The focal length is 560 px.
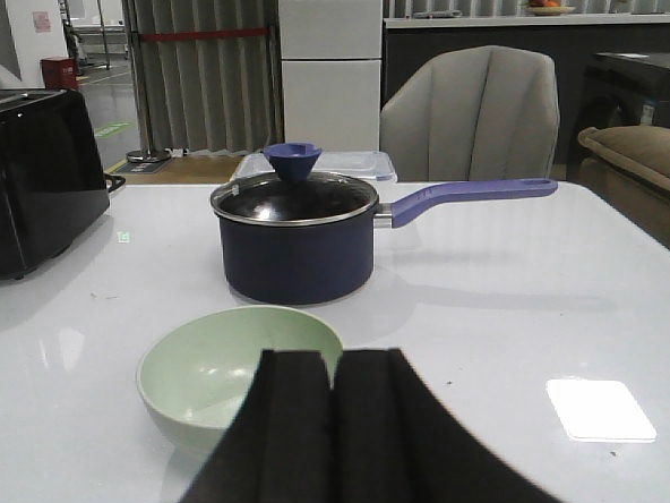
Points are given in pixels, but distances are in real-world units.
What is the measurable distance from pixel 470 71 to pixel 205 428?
57.35 inches

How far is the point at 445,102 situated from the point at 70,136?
1.136 metres

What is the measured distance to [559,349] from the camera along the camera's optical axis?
18.99 inches

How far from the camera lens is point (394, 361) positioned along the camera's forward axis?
0.112 meters

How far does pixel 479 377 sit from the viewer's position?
17.55 inches

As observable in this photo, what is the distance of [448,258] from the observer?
25.75 inches

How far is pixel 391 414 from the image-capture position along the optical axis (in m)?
0.097

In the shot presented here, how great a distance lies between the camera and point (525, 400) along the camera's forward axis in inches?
16.56

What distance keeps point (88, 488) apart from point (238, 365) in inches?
5.26

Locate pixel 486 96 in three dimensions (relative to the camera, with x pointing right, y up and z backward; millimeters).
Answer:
(418, 428, -1555)

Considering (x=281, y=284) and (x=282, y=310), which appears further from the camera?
(x=281, y=284)

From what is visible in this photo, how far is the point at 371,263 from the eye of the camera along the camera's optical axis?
60.6cm

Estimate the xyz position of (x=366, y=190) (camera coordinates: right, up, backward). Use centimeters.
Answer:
(3.3, 6.5, -59.6)

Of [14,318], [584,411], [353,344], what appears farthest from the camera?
[14,318]

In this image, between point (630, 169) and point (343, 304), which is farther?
point (630, 169)

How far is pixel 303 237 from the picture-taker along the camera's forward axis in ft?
1.691

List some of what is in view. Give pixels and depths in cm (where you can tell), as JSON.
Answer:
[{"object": "clear plastic box", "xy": [332, 164]}, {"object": "long handle", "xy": [472, 195], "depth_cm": 59.5}]

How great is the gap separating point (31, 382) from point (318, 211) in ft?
0.929
